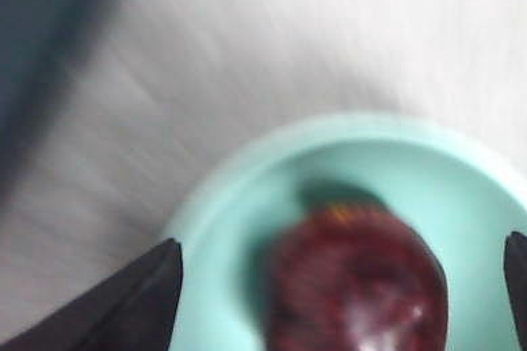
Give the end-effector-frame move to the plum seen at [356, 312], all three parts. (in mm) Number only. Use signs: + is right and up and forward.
(2, -36, 26)
